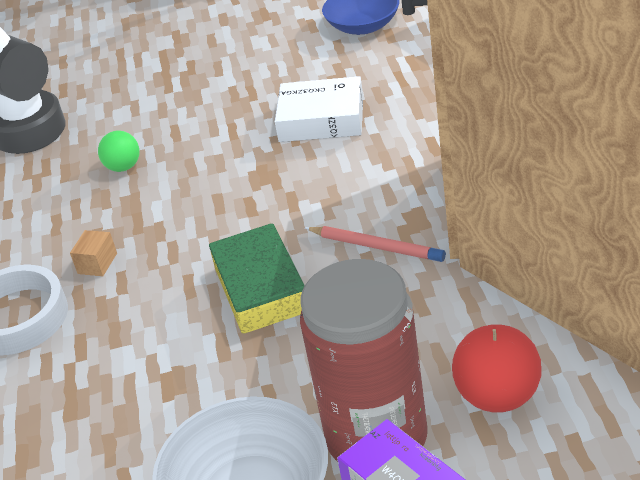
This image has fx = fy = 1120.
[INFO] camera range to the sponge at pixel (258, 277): 97.0cm
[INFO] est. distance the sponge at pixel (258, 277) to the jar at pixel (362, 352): 24.3cm
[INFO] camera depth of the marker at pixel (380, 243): 101.6cm
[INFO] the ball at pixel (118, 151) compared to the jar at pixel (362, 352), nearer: The jar
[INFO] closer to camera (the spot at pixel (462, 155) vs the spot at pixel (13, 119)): The spot at pixel (462, 155)
